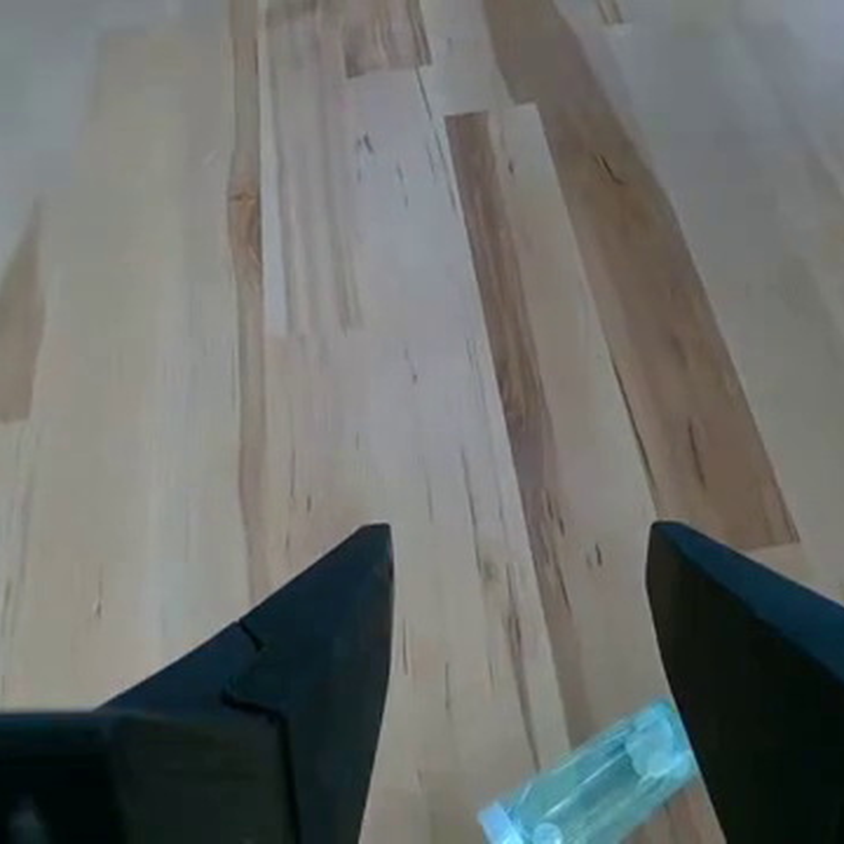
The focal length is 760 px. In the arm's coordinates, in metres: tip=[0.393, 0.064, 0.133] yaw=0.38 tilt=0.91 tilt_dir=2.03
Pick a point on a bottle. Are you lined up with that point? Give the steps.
Bottle: at (582, 805)
Going straight down, the gripper lands at: (539, 722)
Gap right in the image ≈ 0.011 m
Gap up in the image ≈ -0.024 m
Image right, in the arm's axes = (cos(yaw), sin(yaw)) = (cos(0.38), sin(0.38)) = (0.929, 0.371)
Image up, in the arm's axes = (-sin(yaw), cos(yaw)) = (-0.371, 0.929)
Move = gap right · image right + gap up · image up = 0.011 · (0.929, 0.371) + (-0.024) · (-0.371, 0.929) = (0.019, -0.018) m
Target = tip + move = (0.393, 0.064) + (0.019, -0.018) = (0.412, 0.046) m
Distance to move = √(0.019² + (-0.018)²) = 0.026 m
Lined up (within 0.02 m)? 0.026 ≥ 0.02, so no
